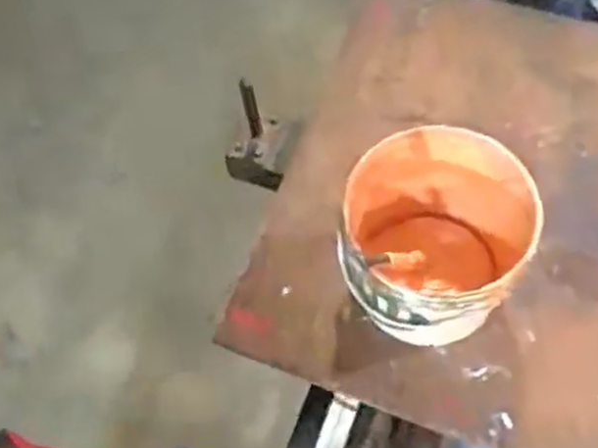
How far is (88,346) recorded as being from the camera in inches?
63.03

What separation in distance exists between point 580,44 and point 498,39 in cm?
6.9

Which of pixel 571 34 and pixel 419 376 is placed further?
pixel 571 34

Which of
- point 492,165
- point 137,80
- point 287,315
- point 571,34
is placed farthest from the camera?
point 137,80

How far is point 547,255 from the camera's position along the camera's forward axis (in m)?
0.627

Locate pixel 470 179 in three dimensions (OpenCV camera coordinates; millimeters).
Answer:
(127, -33, 588)

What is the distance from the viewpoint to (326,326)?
59.4 centimetres

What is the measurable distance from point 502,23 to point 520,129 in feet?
0.362

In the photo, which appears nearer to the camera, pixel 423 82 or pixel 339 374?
pixel 339 374

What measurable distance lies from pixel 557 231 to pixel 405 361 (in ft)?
0.542

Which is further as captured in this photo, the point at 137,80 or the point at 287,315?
the point at 137,80

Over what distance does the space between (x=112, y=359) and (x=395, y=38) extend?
1.076 metres

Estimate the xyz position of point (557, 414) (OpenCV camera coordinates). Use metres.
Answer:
(0.185, 0.137, 0.572)

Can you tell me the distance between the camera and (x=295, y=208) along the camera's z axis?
25.45 inches

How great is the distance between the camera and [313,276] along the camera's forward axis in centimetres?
61.6

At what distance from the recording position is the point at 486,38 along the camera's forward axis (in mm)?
710

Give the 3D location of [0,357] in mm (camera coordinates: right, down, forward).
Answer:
(-629, 282, 1561)

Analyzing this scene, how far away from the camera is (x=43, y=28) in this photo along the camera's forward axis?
1827mm

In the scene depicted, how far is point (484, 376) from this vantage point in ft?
1.902

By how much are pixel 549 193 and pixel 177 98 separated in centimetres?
155.2

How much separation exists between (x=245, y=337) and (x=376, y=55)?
1.033ft

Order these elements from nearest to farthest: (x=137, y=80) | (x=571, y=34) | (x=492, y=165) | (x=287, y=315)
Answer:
(x=492, y=165) < (x=287, y=315) < (x=571, y=34) < (x=137, y=80)

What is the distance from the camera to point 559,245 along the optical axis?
0.629 meters
